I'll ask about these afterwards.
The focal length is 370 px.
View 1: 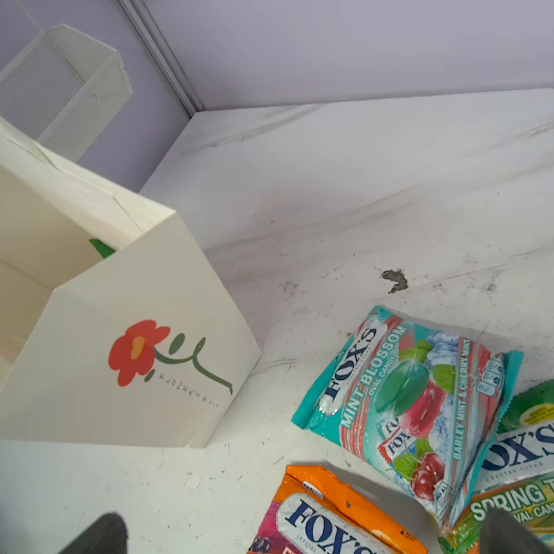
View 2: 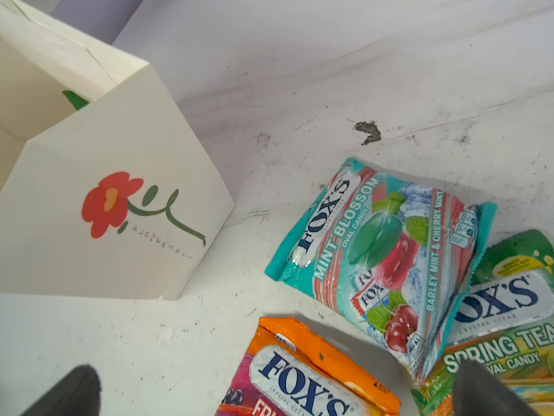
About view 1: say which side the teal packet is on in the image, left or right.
right
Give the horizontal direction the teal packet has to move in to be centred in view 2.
left
